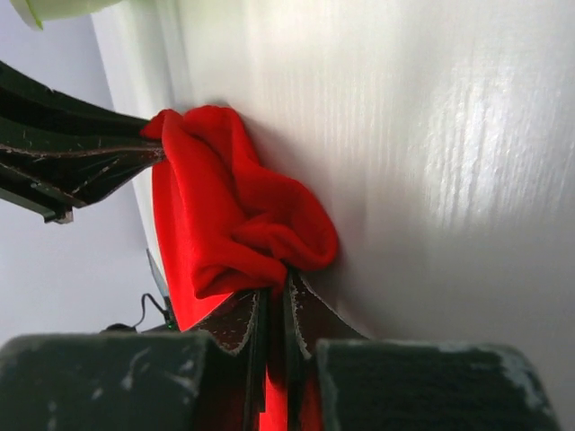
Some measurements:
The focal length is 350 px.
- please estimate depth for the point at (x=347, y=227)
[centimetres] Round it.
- approximately 11 cm
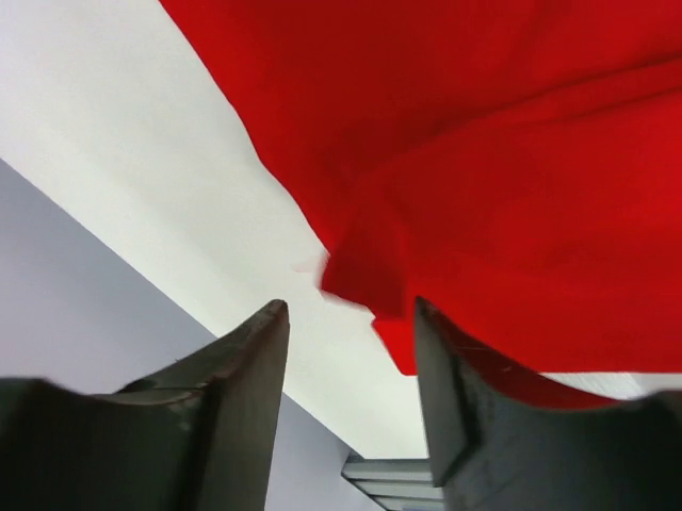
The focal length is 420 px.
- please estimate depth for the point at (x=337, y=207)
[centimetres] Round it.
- approximately 18 cm
